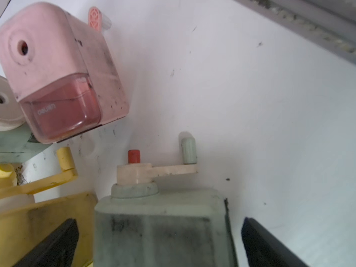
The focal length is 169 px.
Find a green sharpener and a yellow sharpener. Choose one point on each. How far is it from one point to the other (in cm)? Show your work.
Green sharpener: pixel (163, 250), depth ≈ 8.4 cm
Yellow sharpener: pixel (7, 227), depth ≈ 9.5 cm
Gap in the image plane ≈ 8.8 cm
Depth gap = 9.5 - 8.4 = 1.1 cm
Total distance = √(gap in the image plane² + depth gap²) = √(8.8² + 1.1²) = 8.9 cm
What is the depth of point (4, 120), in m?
0.135
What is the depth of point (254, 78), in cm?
13.3
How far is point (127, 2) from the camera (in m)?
0.184
